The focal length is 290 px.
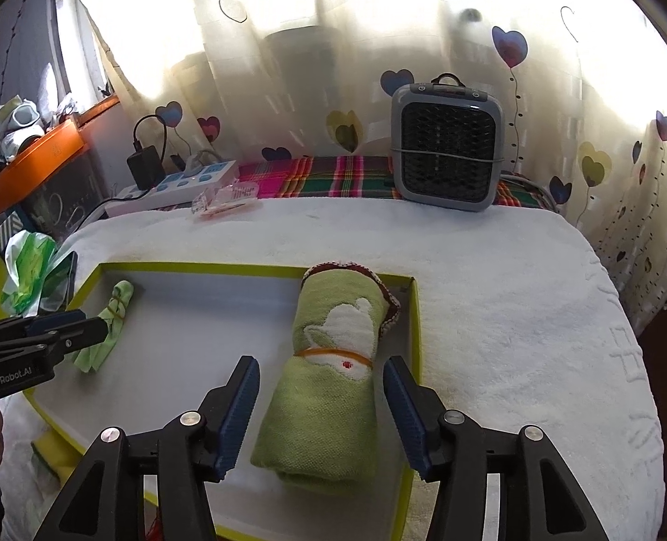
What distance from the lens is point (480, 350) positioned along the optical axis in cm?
15.8

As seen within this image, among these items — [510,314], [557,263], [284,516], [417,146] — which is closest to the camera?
[284,516]

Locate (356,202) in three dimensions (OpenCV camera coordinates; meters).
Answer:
(0.026, -0.075, 0.306)

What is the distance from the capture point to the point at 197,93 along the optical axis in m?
0.355

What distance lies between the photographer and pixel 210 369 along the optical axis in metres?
0.159

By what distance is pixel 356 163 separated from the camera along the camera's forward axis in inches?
15.67

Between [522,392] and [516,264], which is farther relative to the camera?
[516,264]

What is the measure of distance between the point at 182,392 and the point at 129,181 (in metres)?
0.548

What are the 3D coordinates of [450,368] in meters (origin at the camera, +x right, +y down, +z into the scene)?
(0.070, 0.057, 0.153)

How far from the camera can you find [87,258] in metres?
0.282

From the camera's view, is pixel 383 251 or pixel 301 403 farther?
pixel 383 251

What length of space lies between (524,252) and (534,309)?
69 millimetres

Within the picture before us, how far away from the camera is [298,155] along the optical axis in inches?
16.74

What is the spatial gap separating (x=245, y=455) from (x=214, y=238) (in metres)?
0.209

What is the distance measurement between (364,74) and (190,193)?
0.953 feet

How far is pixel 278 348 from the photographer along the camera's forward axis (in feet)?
0.550

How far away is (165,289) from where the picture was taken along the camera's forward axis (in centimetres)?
20.1
